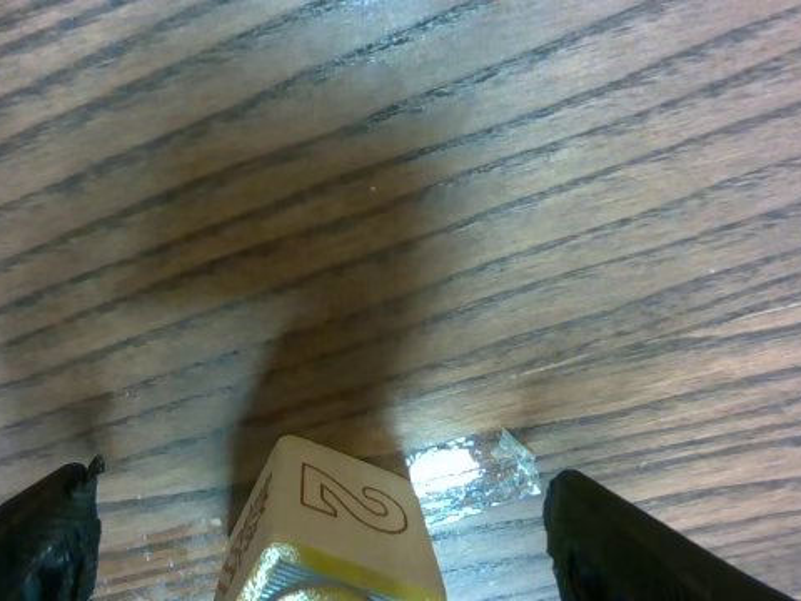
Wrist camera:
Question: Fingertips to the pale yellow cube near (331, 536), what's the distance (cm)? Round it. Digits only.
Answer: 1

